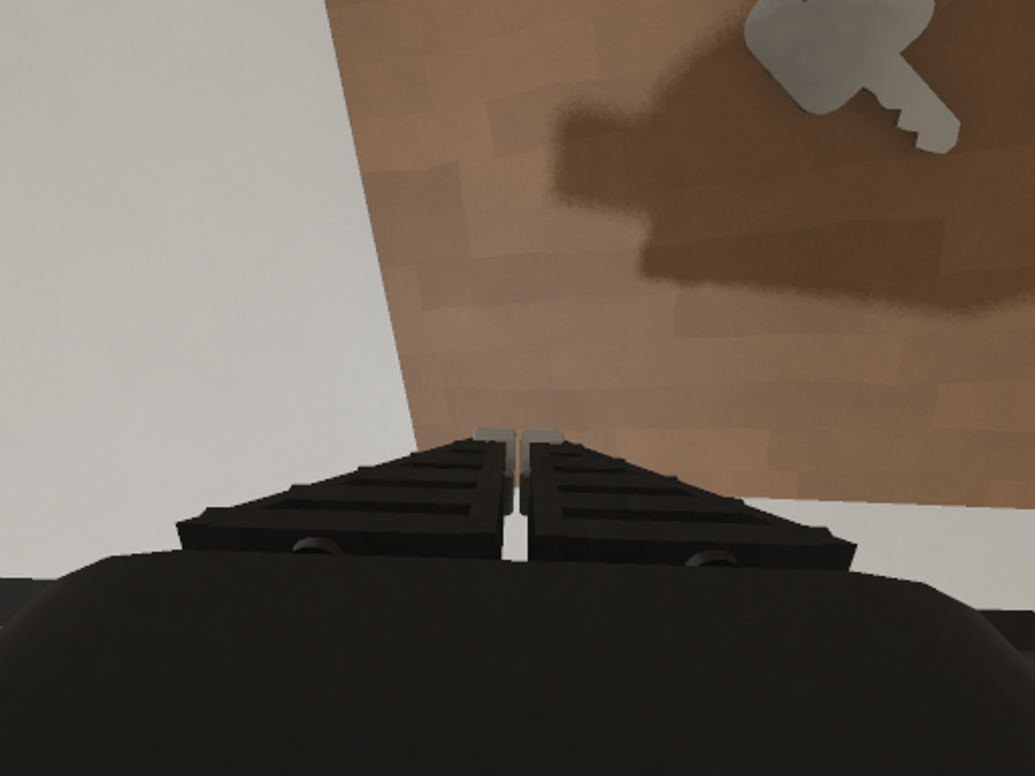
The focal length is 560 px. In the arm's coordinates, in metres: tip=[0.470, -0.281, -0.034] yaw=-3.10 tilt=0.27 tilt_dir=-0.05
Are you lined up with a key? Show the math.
Key: at (850, 59)
Where the gripper would land: (582, 343)
Error right in the picture ~ 0.051 m
Error up in the picture ~ 0.068 m
Picture right, in the arm's axes = (cos(yaw), sin(yaw)) = (cos(-3.10), sin(-3.10)) = (-0.999, -0.042)
Picture up, in the arm's axes = (-sin(yaw), cos(yaw)) = (0.042, -0.999)
Move = error right * picture right + error up * picture up = 0.051 * (-0.999, -0.042) + 0.068 * (0.042, -0.999) = (-0.048, -0.070) m
Target = tip + move = (0.470, -0.281) + (-0.048, -0.070) = (0.422, -0.351) m
Length of the move = sqrt((-0.048)**2 + (-0.070)**2) = 0.085 m
Lined up (within 0.02 m)? 0.085 >= 0.02, so no
